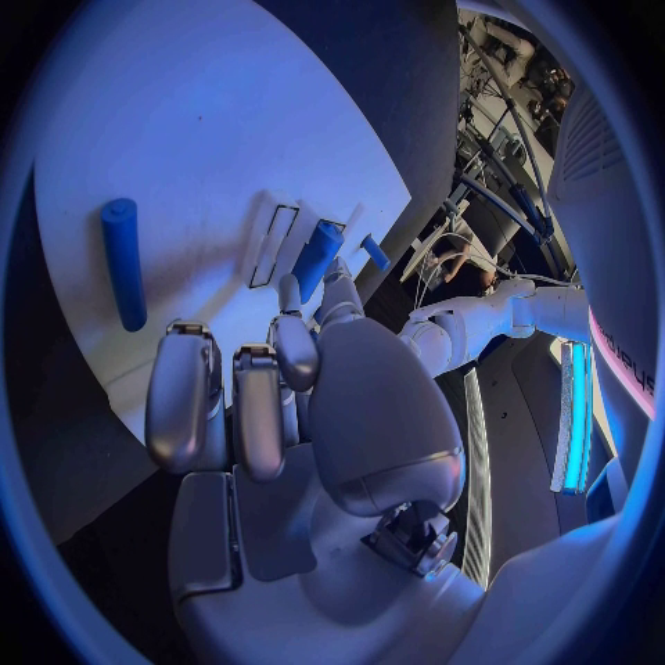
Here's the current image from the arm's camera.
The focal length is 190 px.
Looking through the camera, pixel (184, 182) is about 56 millimetres away.
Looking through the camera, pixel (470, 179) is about 421 millimetres away.
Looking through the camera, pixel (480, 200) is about 949 millimetres away.
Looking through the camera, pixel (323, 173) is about 114 millimetres away.
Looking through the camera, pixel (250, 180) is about 81 millimetres away.
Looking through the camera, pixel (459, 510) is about 1170 millimetres away.
